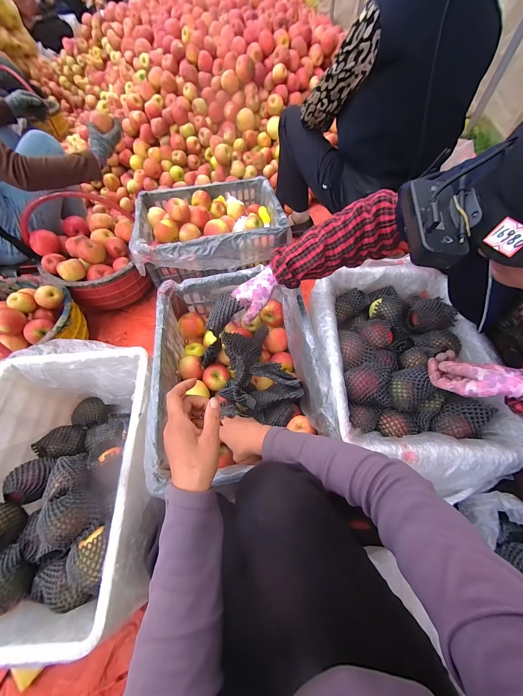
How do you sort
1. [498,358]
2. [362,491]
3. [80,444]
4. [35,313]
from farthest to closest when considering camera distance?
1. [35,313]
2. [80,444]
3. [498,358]
4. [362,491]

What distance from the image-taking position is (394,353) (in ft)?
2.01

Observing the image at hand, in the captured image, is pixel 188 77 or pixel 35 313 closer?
pixel 35 313

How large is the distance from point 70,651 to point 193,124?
5.942ft

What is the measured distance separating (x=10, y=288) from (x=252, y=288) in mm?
915

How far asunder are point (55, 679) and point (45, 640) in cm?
32.6

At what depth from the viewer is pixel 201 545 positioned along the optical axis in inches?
10.22

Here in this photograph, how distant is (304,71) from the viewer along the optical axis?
1284 mm

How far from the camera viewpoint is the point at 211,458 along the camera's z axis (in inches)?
10.87

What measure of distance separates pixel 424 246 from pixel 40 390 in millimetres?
857

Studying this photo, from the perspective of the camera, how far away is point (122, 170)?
1.44 meters

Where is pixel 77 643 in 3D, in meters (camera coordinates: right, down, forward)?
(-0.255, 0.410, 0.350)

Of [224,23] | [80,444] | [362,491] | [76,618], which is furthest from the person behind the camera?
[224,23]

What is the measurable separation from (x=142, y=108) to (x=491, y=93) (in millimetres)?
1940

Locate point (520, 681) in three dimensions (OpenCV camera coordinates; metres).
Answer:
(0.155, 0.200, 0.151)

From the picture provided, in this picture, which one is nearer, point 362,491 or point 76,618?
point 362,491

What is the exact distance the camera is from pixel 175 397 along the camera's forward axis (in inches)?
11.77

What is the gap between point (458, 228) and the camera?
25.5 cm

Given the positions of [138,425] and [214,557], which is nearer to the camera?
[214,557]

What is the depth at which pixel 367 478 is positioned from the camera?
0.32m

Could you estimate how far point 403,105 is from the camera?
0.64 meters

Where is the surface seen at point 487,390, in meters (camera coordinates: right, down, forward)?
(0.376, 0.070, 0.421)

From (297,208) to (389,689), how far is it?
135.0cm
